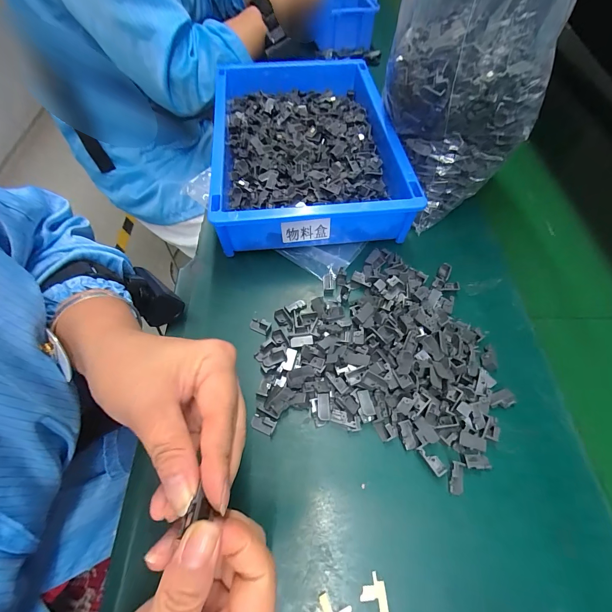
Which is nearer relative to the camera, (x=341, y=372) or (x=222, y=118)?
(x=341, y=372)

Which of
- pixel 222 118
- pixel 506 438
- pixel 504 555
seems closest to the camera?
pixel 504 555

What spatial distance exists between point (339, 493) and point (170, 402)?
0.154 m

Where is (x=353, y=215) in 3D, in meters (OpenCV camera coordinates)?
(0.046, -0.087, 0.303)

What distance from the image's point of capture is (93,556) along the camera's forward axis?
25.8cm

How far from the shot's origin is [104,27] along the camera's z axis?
18.58 inches

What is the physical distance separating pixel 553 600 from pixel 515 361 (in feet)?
0.544

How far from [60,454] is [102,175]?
2.206 feet

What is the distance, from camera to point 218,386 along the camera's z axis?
0.166 meters

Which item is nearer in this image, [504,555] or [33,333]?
[33,333]

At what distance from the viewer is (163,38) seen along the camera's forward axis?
0.454m

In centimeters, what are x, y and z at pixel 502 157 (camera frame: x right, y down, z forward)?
(21.6, -16.4, 34.9)

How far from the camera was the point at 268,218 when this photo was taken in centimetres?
29.4

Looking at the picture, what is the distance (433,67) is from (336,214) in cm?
17.5

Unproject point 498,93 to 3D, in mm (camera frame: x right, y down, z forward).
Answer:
(170, -187, 279)

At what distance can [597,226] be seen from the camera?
59.0 cm

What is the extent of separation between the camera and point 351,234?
348mm

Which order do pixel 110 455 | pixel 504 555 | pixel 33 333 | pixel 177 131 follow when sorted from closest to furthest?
1. pixel 33 333
2. pixel 504 555
3. pixel 110 455
4. pixel 177 131

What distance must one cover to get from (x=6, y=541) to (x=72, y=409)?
7.5 centimetres

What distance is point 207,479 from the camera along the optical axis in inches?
5.76

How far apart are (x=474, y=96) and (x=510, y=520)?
347 mm

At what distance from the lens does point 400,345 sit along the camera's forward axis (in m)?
0.282

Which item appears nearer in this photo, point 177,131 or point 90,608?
point 90,608
